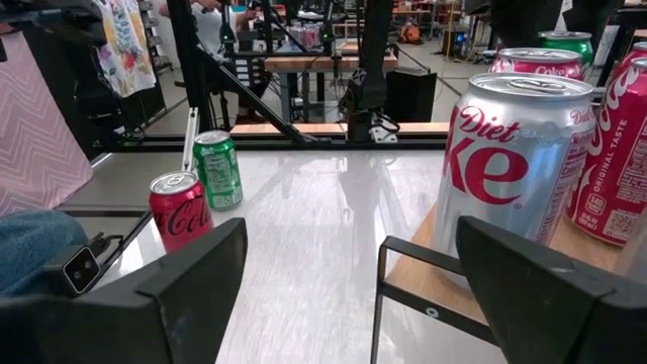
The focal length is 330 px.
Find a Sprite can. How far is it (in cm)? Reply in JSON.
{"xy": [571, 40], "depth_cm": 33.5}
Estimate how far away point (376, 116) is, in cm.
78.2
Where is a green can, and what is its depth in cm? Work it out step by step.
Position in the image: (214, 152)
Endpoints: (209, 131), (225, 208)
Span in the image = √((225 − 209)² + (208 − 131)²) = 79 px
Actual span ≈ 13.3 cm
Depth = focal length × actual span ÷ span in the image = 330 × 13.3 ÷ 79 = 55.6 cm
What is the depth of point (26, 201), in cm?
236.2
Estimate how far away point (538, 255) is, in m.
0.075
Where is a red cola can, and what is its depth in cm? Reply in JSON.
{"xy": [605, 206], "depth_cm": 23.1}
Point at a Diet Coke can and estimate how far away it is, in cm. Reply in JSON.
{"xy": [522, 124], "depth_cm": 14.6}
